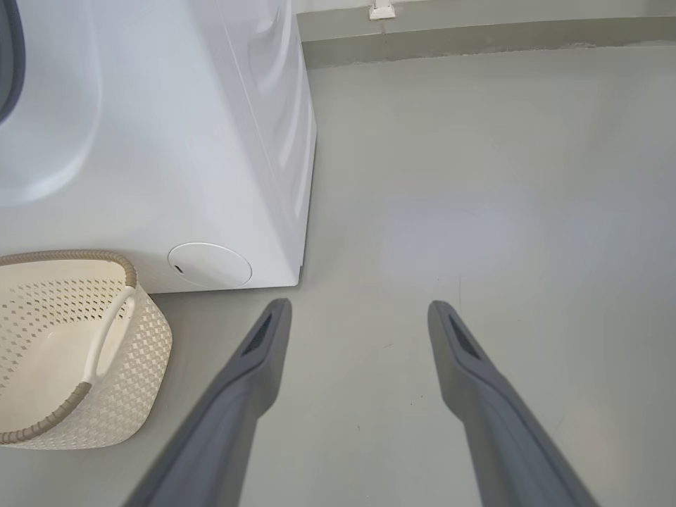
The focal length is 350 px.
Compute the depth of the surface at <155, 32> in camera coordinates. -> ~9.2 in
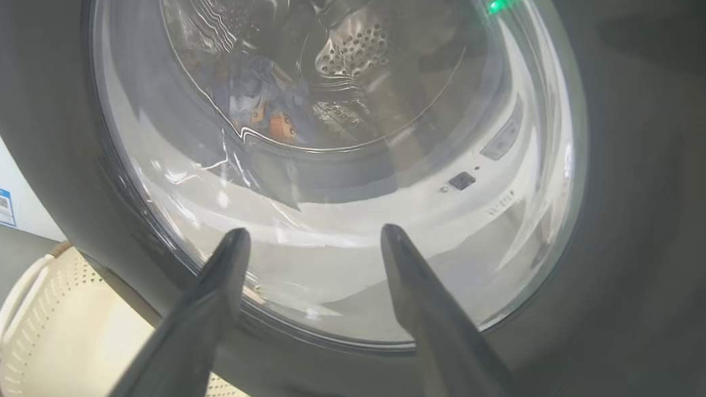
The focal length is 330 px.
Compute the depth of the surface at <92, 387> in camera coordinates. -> ~16.1 in
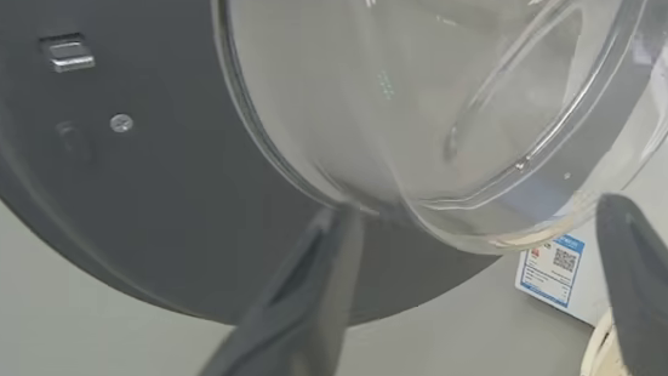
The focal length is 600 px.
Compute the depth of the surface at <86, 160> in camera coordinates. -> ~9.1 in
